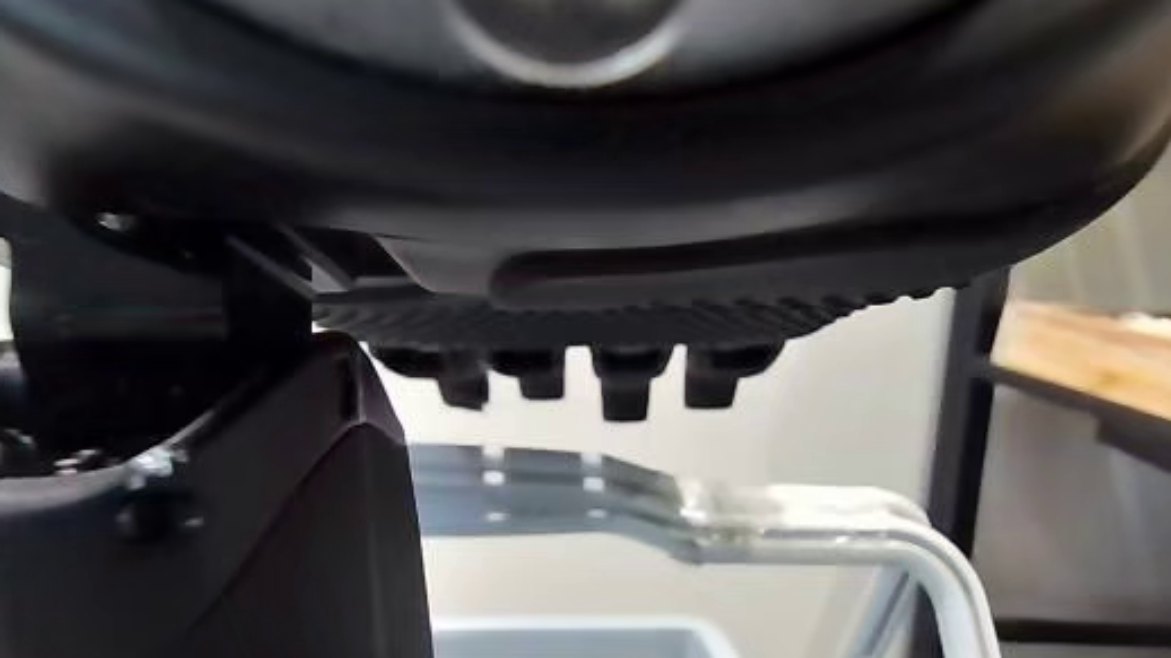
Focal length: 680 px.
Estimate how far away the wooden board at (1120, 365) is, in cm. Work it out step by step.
True size ~ 8.5 cm
Edges: (1110, 401), (1136, 317)
Size in pixels = sqrt((1136 - 1110)**2 + (401 - 317)**2) = 88 px
Depth = focal length * true size / size in pixels = 680 * 8.5 / 88 = 65.7 cm
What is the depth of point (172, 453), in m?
0.054
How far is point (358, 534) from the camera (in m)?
0.071
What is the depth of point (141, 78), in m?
0.046
